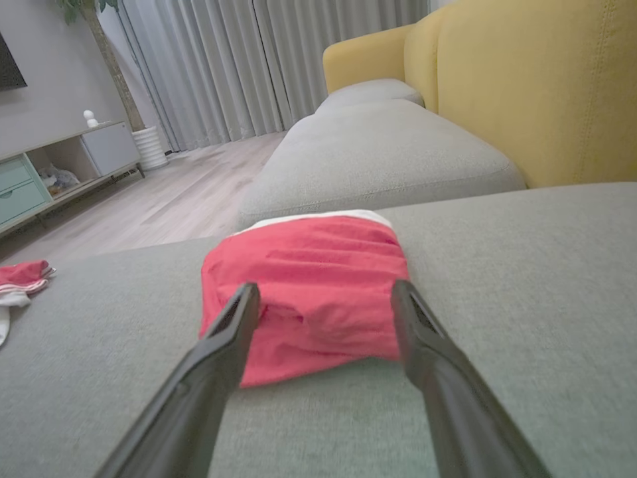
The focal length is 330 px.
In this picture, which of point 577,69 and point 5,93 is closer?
point 577,69

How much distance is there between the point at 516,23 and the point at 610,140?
0.311 metres

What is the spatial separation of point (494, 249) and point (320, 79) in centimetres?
354.6

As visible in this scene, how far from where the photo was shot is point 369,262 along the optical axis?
0.731ft

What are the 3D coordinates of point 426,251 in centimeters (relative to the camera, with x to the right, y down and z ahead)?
(9.8, 1.1, 29.5)

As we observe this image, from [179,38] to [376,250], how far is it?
4039 mm

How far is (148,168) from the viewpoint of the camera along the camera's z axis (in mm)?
3254

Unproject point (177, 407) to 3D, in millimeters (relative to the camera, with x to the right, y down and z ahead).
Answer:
(-28, 34, 63)

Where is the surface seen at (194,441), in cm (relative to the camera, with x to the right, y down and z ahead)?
(-2.4, 3.9, 6.0)

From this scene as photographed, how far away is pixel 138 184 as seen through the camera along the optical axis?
2762 mm

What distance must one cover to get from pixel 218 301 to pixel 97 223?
2.212m

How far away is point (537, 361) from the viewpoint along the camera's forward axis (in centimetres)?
17.7

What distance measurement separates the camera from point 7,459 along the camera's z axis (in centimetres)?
18.8

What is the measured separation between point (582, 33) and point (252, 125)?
141.11 inches

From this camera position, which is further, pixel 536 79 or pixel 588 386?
pixel 536 79

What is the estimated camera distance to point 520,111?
2.063ft

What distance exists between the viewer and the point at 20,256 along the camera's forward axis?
1.776 m

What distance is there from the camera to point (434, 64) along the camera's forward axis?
146.1 cm

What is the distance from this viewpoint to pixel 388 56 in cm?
250.2

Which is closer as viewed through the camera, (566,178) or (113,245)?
(566,178)

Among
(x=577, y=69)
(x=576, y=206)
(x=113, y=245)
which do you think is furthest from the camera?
(x=113, y=245)

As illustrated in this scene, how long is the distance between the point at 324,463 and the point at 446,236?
0.230 m

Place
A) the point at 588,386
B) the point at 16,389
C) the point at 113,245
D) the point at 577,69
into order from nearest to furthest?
the point at 588,386
the point at 16,389
the point at 577,69
the point at 113,245
